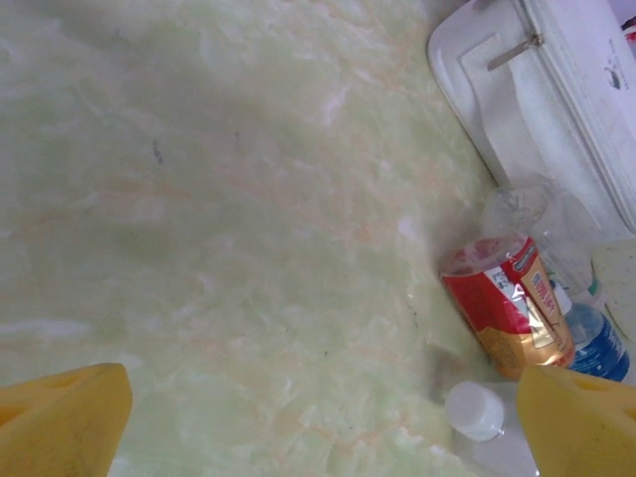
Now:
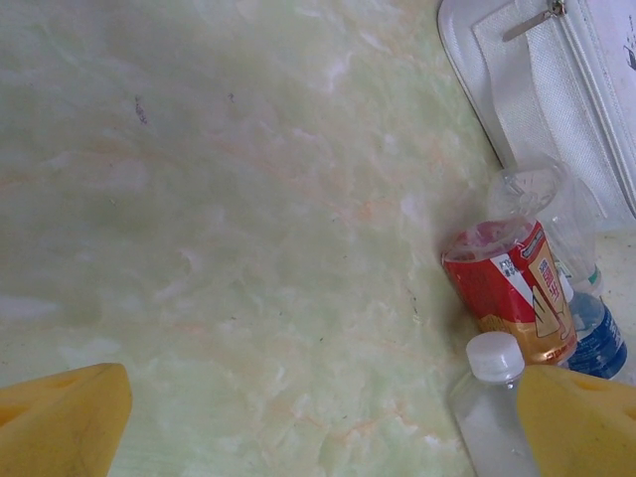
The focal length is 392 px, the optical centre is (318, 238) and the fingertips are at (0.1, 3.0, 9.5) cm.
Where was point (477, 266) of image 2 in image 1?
[472, 280]
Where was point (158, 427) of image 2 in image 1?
[177, 436]
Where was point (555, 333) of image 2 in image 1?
[551, 344]
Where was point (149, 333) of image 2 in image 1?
[169, 350]
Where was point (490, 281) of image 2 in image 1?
[485, 294]
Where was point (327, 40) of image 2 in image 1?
[323, 78]
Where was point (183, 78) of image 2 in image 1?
[194, 121]
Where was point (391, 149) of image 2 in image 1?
[386, 174]
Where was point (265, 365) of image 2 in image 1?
[274, 378]
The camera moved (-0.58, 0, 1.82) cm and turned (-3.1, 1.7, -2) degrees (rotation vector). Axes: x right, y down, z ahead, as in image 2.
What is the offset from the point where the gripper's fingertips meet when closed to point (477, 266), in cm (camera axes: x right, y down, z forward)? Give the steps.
Match in image 1: (472, 280)
Lens distortion: small
Without the rotation = (472, 280) rotated by (3.1, -1.7, 2) degrees = (457, 263)
Parallax in x = 457 − 477 = -20 px
Pixels from centre = 457 − 318 = 139 px
Depth = (focal length × move right − pixels from centre × move ahead) / parallax = (392 × (-0.58) − 139 × 1.82) / (-20) = (-227.36 − 252.98) / (-20) = -480.34 / (-20) = 24.0 cm
Right of the camera = (x − centre x) × depth / focal length = (477 − 318) × 24.0 / 392 = 9.7 cm
Down from the camera = (y − centre y) × depth / focal length = (266 − 238) × 24.0 / 392 = 1.7 cm
Offset = (right, down, depth) − fingertips = (9.7, 1.7, 24.0) − (0.1, 3.0, 9.5) = (9.6, -1.3, 14.5) cm
Would closing now pinch that exact spot? no
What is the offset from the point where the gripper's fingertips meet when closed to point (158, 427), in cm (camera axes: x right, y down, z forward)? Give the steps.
Match in image 1: (177, 436)
Lens distortion: small
Without the rotation = (177, 436) rotated by (3.1, -1.7, 2) degrees = (161, 407)
Parallax in y = 407 − 427 = -20 px
Pixels from centre = 407 − 238 = 169 px
Depth = (focal length × move down − pixels from centre × move ahead) / parallax = (392 × 0 − 169 × 1.82) / (-20) = (0 − 307.58) / (-20) = -307.58 / (-20) = 15.4 cm
Right of the camera = (x − centre x) × depth / focal length = (158 − 318) × 15.4 / 392 = -6.3 cm
Down from the camera = (y − centre y) × depth / focal length = (427 − 238) × 15.4 / 392 = 7.4 cm
Offset = (right, down, depth) − fingertips = (-6.3, 7.4, 15.4) − (0.1, 3.0, 9.5) = (-6.4, 4.4, 5.9) cm
Would closing now pinch that exact spot? no
